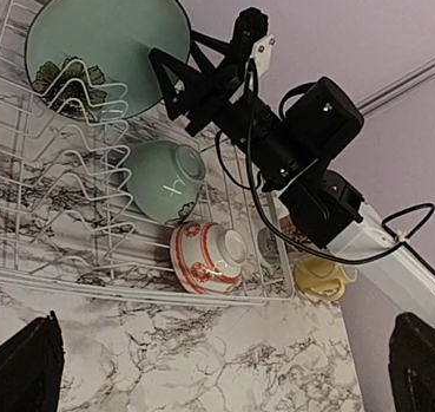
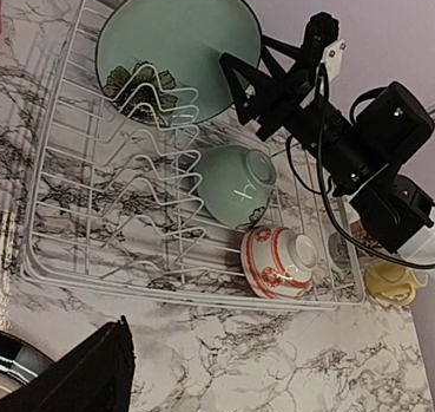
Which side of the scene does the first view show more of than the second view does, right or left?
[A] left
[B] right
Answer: B
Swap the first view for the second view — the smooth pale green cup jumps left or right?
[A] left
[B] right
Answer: B
